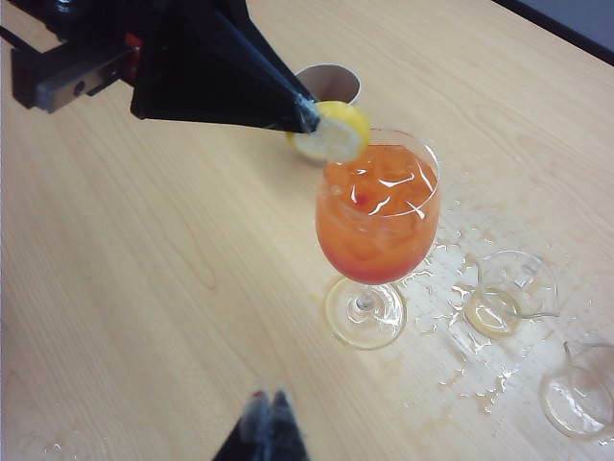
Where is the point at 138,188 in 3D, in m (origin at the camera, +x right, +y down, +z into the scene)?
(-0.199, -0.046, 0.500)

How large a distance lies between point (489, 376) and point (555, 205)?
204mm

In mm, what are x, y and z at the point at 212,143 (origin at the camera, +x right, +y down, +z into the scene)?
(-122, -104, 532)

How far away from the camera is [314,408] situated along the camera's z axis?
0.36 meters

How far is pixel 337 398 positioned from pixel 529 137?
1.211 ft

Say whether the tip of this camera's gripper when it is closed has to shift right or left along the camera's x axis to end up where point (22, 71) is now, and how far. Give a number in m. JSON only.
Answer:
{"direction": "left", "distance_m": 0.087}

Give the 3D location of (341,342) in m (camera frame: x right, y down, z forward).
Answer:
(0.026, 0.102, 0.393)

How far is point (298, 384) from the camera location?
375mm

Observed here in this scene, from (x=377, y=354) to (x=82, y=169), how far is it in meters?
0.40

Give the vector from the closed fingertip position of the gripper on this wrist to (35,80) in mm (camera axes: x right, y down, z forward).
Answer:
(-83, -86, 49)

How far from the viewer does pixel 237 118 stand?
21.0 centimetres

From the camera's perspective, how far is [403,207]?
24.4cm

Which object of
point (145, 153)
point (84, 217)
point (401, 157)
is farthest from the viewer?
point (145, 153)

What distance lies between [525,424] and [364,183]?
248 mm

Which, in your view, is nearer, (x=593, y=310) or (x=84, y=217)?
(x=593, y=310)

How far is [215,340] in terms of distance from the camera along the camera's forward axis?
15.75 inches

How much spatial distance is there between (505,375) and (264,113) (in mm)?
304

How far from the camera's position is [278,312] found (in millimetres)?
411

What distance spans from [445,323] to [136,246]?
31.8cm

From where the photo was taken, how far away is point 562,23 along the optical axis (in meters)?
1.71

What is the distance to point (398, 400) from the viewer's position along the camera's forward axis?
36.4cm

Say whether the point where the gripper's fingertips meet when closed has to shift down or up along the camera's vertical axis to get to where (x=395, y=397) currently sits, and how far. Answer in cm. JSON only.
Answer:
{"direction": "down", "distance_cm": 10.3}

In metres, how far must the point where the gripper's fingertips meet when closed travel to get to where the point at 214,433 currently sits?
0.30

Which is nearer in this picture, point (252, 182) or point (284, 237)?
point (284, 237)

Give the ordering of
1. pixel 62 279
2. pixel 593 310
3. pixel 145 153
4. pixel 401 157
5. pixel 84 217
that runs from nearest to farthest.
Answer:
pixel 401 157, pixel 593 310, pixel 62 279, pixel 84 217, pixel 145 153

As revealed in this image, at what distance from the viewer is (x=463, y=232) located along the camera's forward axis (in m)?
0.45
